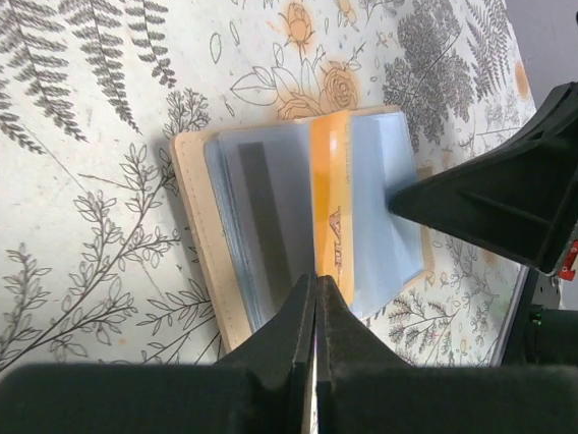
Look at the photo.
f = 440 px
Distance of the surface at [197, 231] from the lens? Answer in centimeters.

15.1 cm

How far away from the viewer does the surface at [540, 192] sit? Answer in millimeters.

214 mm

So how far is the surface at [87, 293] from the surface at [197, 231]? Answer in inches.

1.5 in

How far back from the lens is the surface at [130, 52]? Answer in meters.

0.151 m

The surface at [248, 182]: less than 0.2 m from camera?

Yep

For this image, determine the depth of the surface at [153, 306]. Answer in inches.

5.8 in

